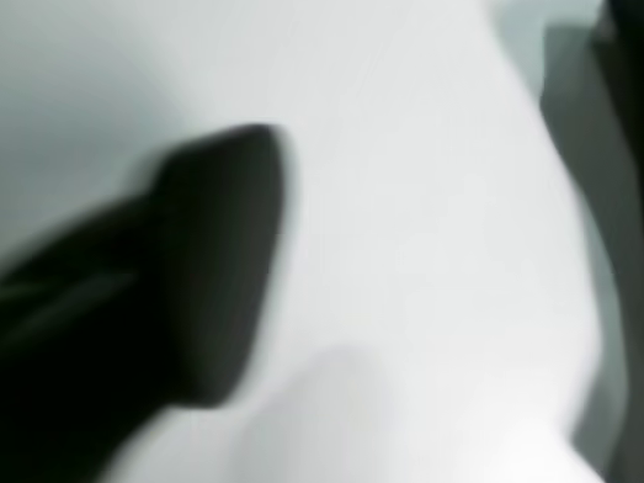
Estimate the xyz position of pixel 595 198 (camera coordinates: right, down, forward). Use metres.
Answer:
(0.092, -0.014, 0.214)

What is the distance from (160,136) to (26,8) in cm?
4.7

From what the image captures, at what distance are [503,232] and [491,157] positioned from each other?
0.025 m

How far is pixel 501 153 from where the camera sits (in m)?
0.213

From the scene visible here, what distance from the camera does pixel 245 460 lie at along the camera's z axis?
0.184 metres

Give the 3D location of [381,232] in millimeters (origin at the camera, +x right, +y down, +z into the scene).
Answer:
(18, -3, 202)

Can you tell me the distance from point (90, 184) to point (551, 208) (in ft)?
0.431

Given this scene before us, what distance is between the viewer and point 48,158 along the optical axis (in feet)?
0.629

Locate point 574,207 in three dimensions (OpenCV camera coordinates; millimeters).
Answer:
(83, -11, 212)

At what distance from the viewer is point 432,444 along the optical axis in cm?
19.2

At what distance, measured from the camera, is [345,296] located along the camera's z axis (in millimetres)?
196

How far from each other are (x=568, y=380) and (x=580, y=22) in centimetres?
13.0

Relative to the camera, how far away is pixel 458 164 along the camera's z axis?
21.1 cm

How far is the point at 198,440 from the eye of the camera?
7.22 inches

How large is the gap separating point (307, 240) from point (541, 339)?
0.077 meters

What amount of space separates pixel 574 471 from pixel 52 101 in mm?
177

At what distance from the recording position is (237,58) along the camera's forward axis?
0.675ft

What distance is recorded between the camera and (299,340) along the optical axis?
19.1cm
